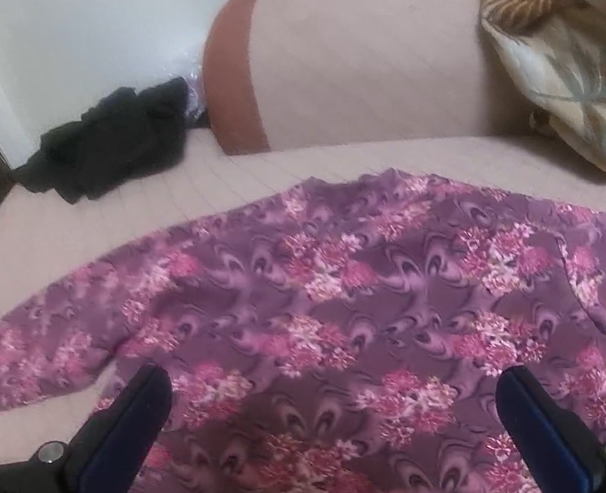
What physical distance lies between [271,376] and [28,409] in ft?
0.850

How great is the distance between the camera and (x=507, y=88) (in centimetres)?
41.8

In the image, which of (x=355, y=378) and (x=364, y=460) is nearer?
(x=364, y=460)

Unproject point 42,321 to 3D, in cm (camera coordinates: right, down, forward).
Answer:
(-30.2, 8.3, 36.4)

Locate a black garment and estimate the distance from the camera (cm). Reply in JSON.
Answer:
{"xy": [113, 142], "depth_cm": 50.4}

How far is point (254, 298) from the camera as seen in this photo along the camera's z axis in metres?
0.324

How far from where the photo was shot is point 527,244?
0.273 m

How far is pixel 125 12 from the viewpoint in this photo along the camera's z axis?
0.671m

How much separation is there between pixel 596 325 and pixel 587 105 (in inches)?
9.71

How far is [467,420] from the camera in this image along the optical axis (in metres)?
0.219

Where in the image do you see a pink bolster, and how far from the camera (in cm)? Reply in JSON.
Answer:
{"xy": [370, 60], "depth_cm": 44.9}

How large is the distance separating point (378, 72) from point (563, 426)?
1.538 ft

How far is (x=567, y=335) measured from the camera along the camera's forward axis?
224mm

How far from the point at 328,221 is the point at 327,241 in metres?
0.022

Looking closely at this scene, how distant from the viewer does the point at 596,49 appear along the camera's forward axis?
29.5cm

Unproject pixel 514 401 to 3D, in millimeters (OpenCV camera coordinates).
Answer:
(60, 44, 91)

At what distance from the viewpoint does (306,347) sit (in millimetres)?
286

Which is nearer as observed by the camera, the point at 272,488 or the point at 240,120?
the point at 272,488

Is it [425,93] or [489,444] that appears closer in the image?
[489,444]
